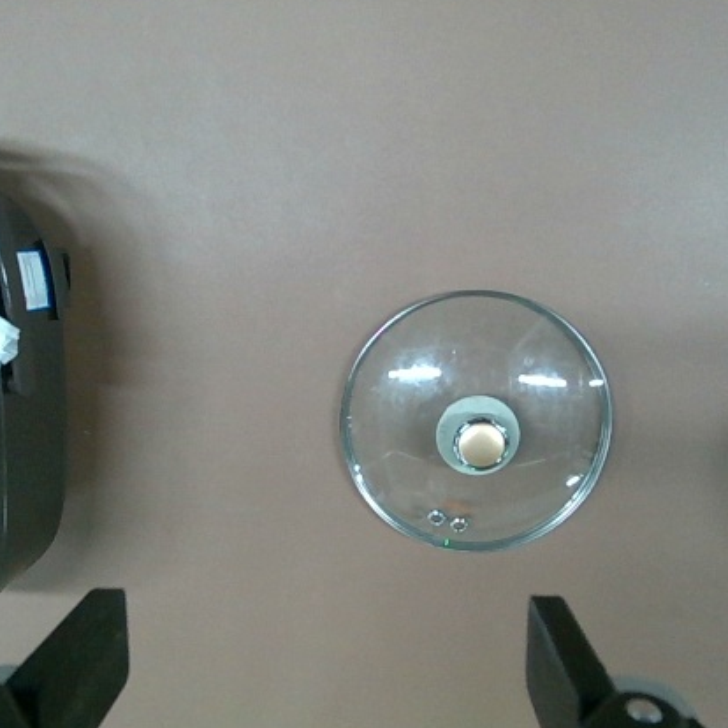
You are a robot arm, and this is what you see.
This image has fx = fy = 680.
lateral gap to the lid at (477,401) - Right: 3.9in.
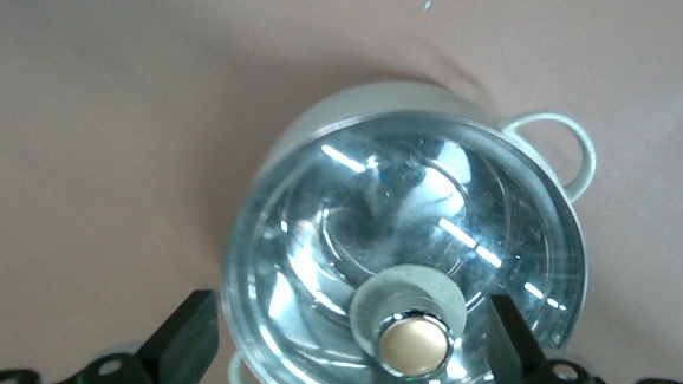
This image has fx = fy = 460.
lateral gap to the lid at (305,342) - Left: 1.7in.
